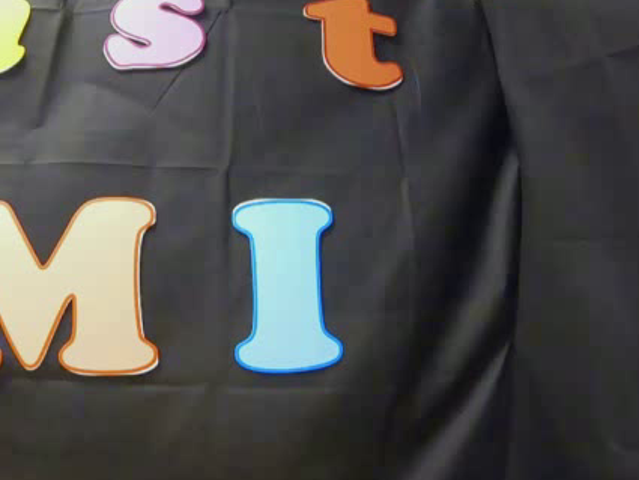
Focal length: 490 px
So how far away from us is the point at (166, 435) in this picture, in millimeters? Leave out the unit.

665

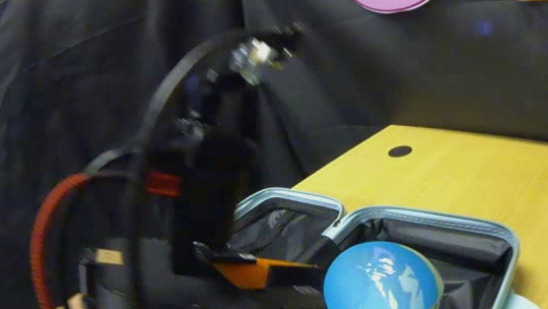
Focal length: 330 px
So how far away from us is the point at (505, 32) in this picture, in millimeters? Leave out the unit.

461

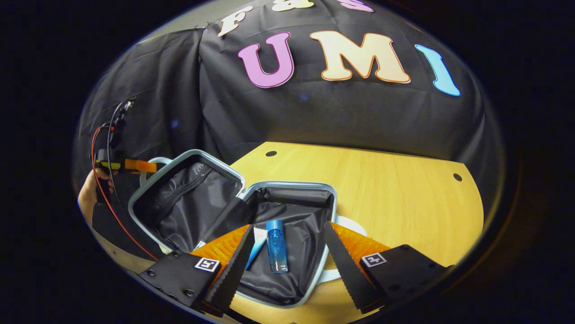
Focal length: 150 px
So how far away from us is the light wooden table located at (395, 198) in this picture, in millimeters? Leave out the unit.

324

